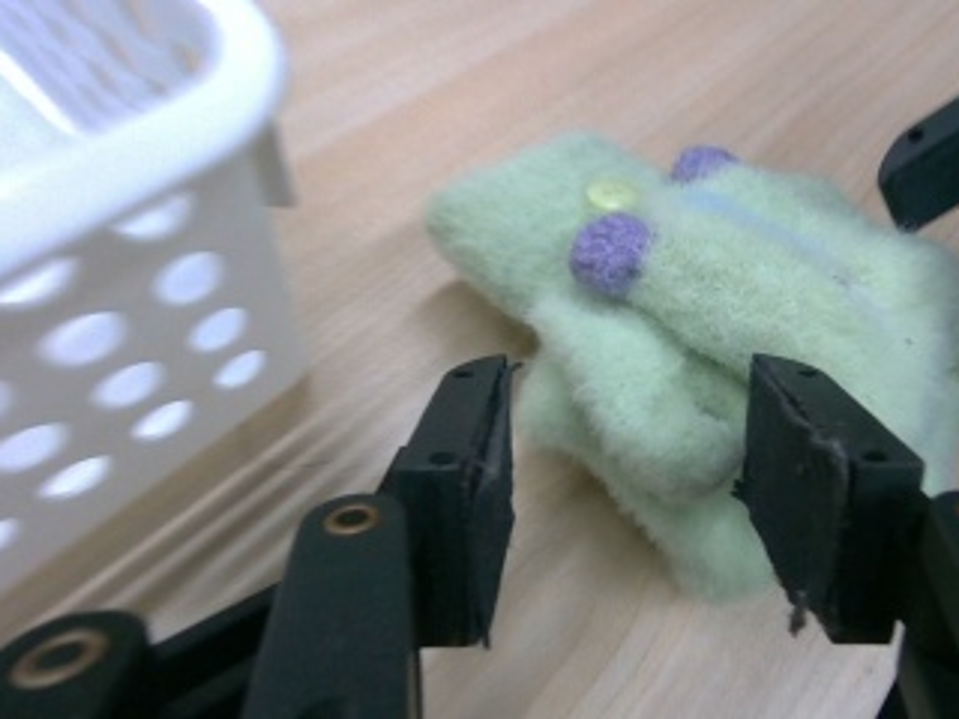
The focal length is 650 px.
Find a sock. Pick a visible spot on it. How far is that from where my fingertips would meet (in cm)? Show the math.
Where the fingertips would meet: pixel (640, 396), depth ≈ 11.2 cm
Sock: pixel (696, 322), depth ≈ 11.5 cm
Forward = object depth - fingertip depth = 11.5 - 11.2 = 0.3 cm
Right of the fingertips ≈ 1.0 cm
Down from the fingertips ≈ -1.3 cm
Straight-line distance = √(forward² + right² + down²) = √(0.3² + 1.0² + (-1.3)²) = 1.7 cm
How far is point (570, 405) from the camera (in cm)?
12.5
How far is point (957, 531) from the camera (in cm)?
6.2
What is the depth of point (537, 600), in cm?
12.9
